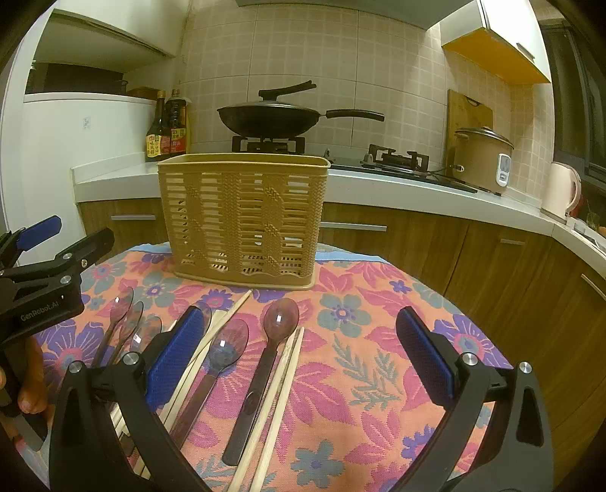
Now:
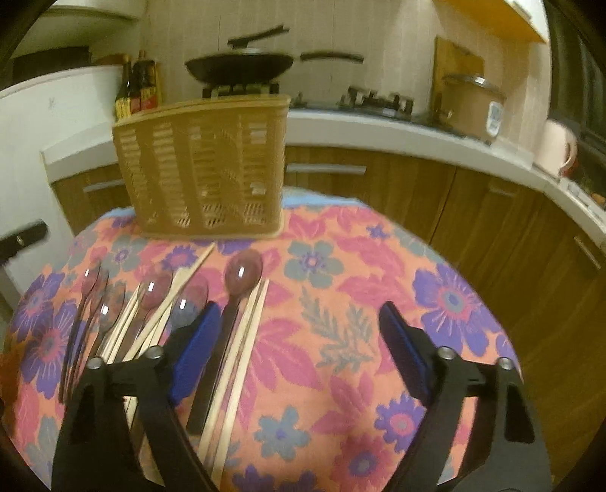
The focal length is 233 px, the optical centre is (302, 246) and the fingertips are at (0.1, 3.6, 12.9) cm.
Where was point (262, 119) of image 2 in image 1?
[305, 179]
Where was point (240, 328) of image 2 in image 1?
[279, 370]
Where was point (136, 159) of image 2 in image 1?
[180, 200]
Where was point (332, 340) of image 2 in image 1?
[363, 382]
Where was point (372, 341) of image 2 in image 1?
[398, 383]
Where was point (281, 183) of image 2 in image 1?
[316, 239]
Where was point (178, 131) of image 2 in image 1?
[226, 181]
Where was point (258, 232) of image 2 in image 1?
[292, 283]
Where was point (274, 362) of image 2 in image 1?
[310, 400]
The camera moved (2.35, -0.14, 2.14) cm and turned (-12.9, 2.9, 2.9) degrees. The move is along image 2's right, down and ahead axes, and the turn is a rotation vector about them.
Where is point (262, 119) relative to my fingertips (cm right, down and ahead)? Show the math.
Match in image 1: (305, 179)
Lens distortion: too large to triangulate
Estimated depth ≈ 17.2 cm
Right of the camera ≈ -3.3 cm
Down from the camera ≈ -10.7 cm
From the fingertips = (right, down, depth) − fingertips = (-3.3, -10.7, 17.2) − (0.1, 3.6, 12.9) = (-3.4, -14.3, 4.3) cm
If I closed now, would that point be between the fingertips? no
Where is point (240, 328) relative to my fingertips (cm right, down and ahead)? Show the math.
Match in image 1: (279, 370)
Lens distortion: too large to triangulate
Estimated depth ≈ 17.0 cm
Right of the camera ≈ -4.8 cm
Down from the camera ≈ 6.4 cm
From the fingertips = (right, down, depth) − fingertips = (-4.8, 6.4, 17.0) − (0.1, 3.6, 12.9) = (-4.9, 2.8, 4.1) cm
If I closed now, would that point be between the fingertips? no
